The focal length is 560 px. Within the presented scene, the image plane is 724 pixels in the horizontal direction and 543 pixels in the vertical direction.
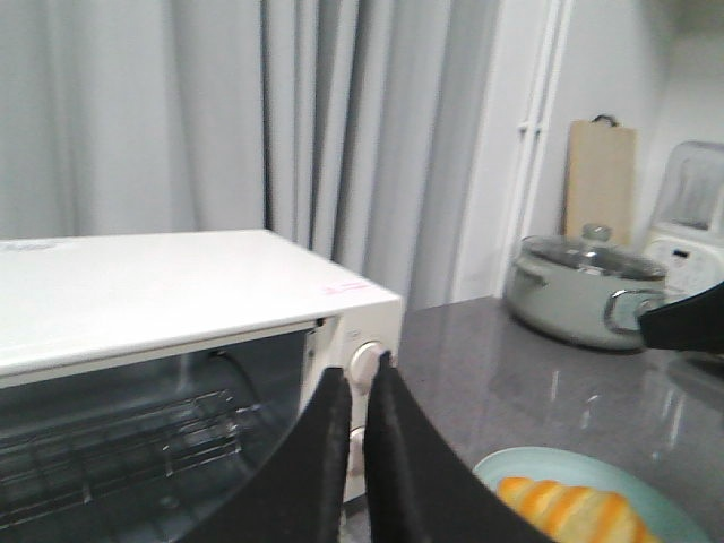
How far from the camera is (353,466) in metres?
0.10

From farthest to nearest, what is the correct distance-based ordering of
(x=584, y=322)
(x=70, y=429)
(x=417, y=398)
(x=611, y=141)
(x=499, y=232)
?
1. (x=611, y=141)
2. (x=499, y=232)
3. (x=584, y=322)
4. (x=417, y=398)
5. (x=70, y=429)

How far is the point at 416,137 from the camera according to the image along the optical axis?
879 mm

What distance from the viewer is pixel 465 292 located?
3.505ft

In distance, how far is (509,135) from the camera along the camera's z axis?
3.373ft

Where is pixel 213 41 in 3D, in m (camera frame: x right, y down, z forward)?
(-0.173, -0.240, 0.649)

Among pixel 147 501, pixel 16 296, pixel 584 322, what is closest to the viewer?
pixel 16 296

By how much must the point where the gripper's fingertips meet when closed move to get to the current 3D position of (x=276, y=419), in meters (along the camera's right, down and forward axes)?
(-0.069, 0.104, 0.334)

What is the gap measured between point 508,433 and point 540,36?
715 millimetres

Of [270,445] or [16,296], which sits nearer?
[16,296]

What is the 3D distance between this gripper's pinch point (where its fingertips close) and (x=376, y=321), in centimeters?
28.8

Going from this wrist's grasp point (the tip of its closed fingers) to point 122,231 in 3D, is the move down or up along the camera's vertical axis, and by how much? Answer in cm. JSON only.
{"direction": "up", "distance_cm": 5.2}

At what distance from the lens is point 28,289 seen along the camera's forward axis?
339mm

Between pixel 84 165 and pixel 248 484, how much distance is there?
60.5 centimetres

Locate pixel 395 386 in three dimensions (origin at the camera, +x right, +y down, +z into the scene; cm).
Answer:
(0.6, 2.5, 10.2)

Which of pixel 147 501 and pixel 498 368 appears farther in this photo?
pixel 498 368

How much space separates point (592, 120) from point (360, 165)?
576mm

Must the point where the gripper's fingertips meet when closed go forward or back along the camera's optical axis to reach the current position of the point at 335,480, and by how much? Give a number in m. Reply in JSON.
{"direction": "back", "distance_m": 0.043}

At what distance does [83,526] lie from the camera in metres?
0.39

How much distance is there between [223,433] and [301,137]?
402mm

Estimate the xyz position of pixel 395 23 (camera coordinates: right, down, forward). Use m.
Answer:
(0.047, -0.325, 0.809)

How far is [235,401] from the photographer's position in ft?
1.58

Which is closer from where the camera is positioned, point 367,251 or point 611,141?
point 367,251

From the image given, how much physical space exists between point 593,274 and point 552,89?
1.202 feet

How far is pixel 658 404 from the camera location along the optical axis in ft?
2.41

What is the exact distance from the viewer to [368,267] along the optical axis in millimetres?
924

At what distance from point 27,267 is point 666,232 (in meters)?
1.15
